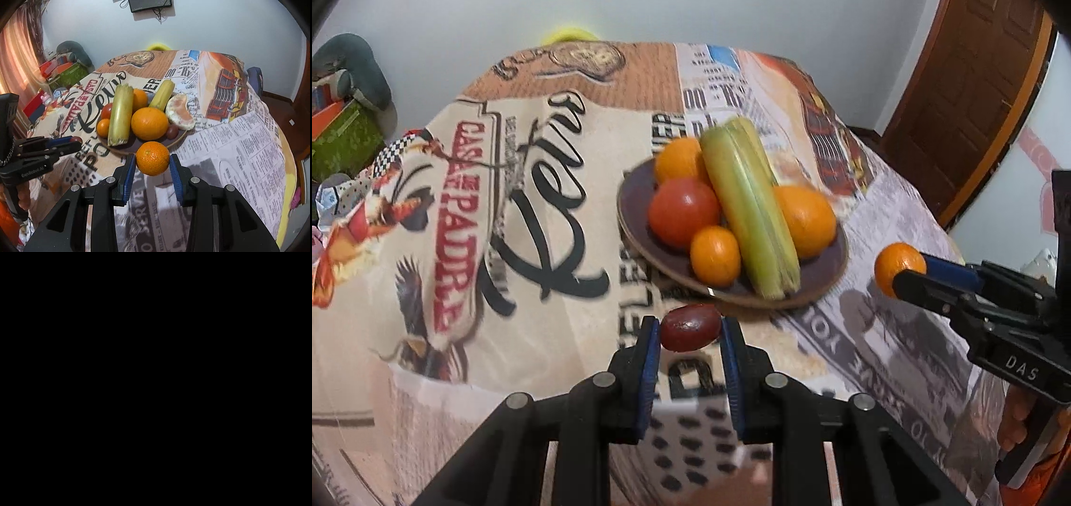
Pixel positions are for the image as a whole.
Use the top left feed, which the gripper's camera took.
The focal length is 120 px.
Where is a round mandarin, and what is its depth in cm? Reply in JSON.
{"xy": [153, 161], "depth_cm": 11.1}
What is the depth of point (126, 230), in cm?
11.6
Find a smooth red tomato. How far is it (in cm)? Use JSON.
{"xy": [107, 111], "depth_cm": 21.9}
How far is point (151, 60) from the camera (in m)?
0.456
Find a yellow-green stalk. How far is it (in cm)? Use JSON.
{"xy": [162, 94], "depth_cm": 25.3}
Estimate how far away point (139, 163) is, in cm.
11.7
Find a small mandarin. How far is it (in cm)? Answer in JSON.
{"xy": [103, 127], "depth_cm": 19.9}
